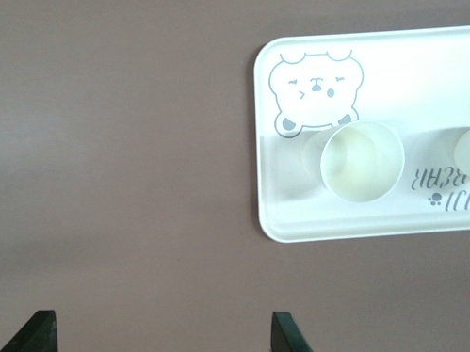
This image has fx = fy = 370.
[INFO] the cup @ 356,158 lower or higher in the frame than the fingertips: higher
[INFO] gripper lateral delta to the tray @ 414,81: right by 258 millimeters
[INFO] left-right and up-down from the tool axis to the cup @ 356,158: right by 200 millimeters and up by 79 millimeters
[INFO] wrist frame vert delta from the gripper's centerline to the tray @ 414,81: up by 163 millimeters
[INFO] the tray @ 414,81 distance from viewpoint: 394 millimeters
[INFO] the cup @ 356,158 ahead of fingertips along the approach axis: 252 millimeters
